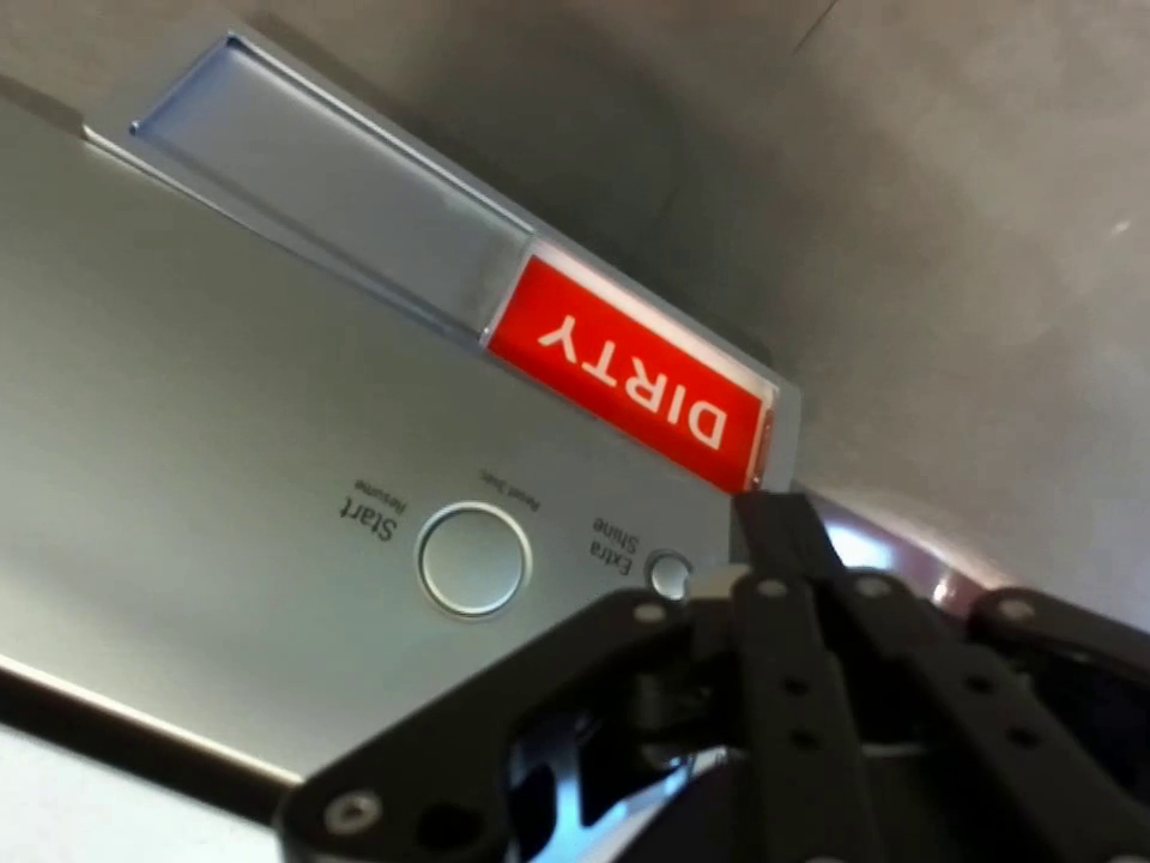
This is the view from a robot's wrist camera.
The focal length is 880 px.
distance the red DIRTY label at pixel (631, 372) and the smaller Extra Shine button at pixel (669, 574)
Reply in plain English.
The distance is about 0.056 metres.
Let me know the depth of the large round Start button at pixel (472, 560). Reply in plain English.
The depth is 0.174 metres.
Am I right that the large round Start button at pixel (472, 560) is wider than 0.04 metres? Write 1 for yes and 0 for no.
0
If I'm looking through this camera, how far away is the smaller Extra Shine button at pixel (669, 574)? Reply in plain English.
Approximately 0.194 metres.
